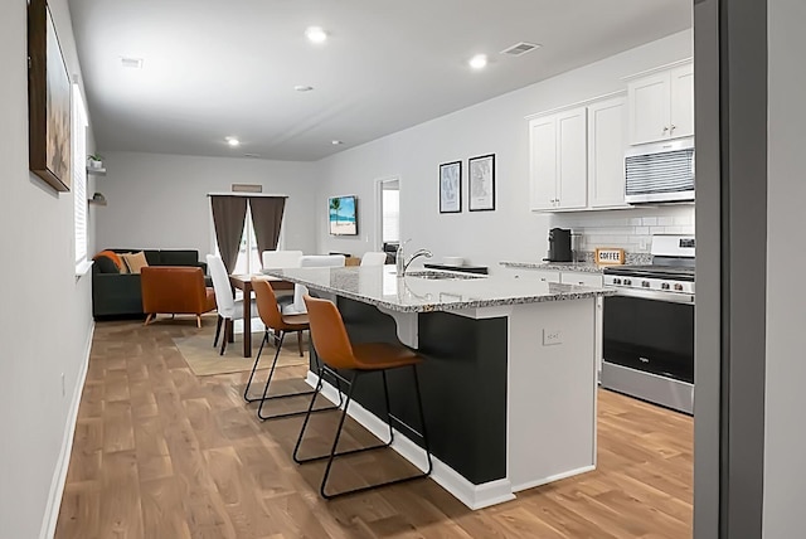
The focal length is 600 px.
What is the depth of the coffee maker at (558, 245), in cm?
537.9
